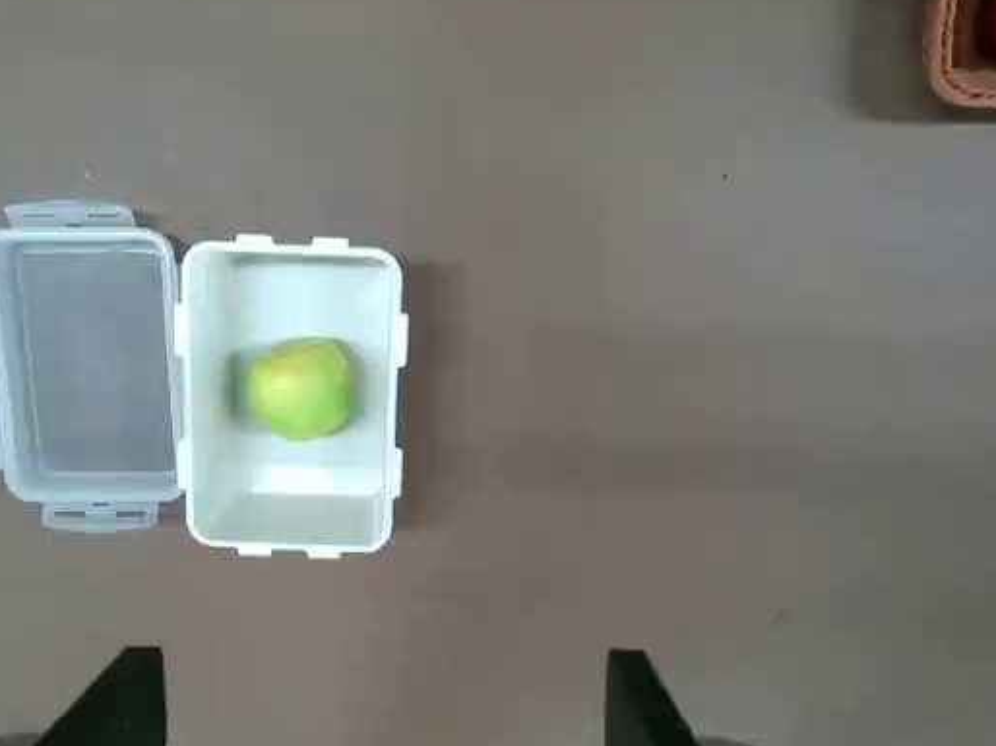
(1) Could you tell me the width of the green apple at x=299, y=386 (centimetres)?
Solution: 7.6 cm
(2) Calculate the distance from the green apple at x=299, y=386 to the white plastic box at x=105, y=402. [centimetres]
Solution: 20.8 cm
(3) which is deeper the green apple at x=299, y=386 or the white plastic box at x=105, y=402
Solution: the white plastic box
